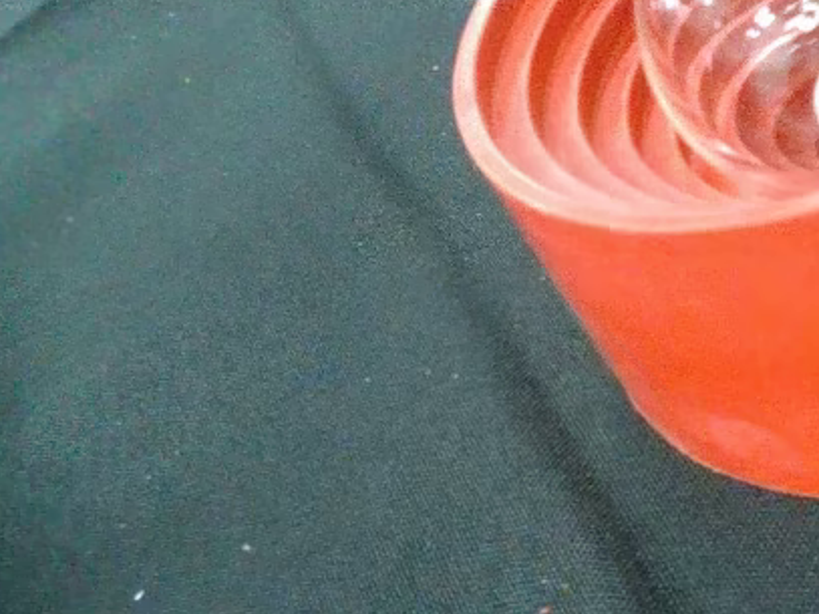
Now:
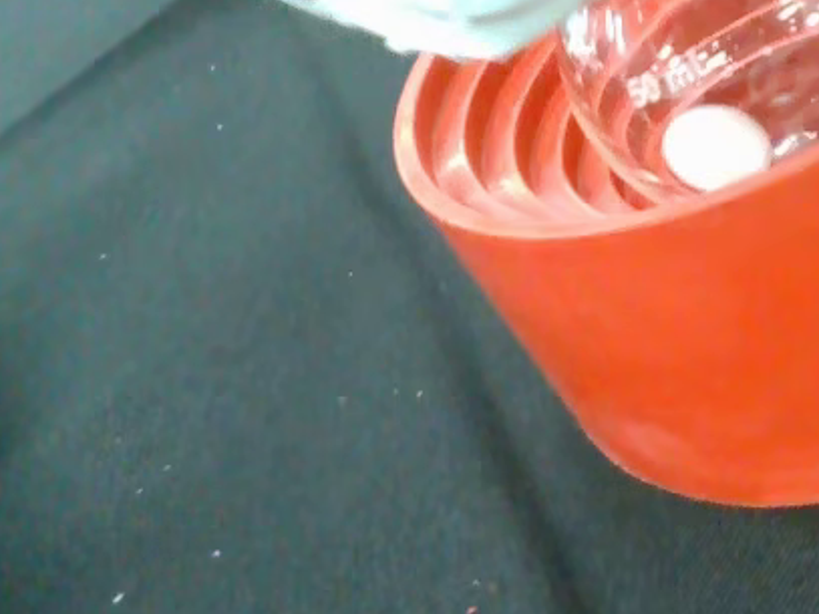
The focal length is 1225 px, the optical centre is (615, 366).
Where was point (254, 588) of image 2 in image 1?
[294, 584]
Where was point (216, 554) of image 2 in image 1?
[245, 547]
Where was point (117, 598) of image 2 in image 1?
[138, 595]
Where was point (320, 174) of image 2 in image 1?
[312, 131]
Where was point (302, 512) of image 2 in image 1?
[338, 501]
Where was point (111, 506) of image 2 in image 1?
[118, 493]
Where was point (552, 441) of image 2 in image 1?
[610, 427]
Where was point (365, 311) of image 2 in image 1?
[381, 282]
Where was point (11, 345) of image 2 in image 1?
out of view
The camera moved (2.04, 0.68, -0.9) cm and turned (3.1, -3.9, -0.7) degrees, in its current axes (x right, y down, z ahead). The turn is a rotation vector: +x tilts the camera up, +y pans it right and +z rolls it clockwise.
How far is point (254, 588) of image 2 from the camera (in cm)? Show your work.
Same point in image 1: (294, 584)
Lens distortion: small
Without the rotation = (294, 584) rotated by (-3.1, 3.9, 0.7) degrees = (376, 646)
Shift in x = 376 - 254 = 122 px
Pixels from centre = 376 - 615 = -239 px
Depth = (focal length * move right - pixels from centre * move ahead) / shift = (1225 * 2.04 - (-239) * (-0.9)) / 122 = (2499 - 215.1) / 122 = 2283.9 / 122 = 18.7 cm
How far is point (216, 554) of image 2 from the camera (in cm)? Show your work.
Same point in image 1: (245, 547)
Lens distortion: small
Without the rotation = (245, 547) rotated by (-3.1, 3.9, 0.7) degrees = (329, 607)
Shift in x = 329 - 216 = 113 px
Pixels from centre = 329 - 615 = -286 px
Depth = (focal length * move right - pixels from centre * move ahead) / shift = (1225 * 2.04 - (-286) * (-0.9)) / 113 = (2499 - 257.4) / 113 = 2241.6 / 113 = 19.8 cm
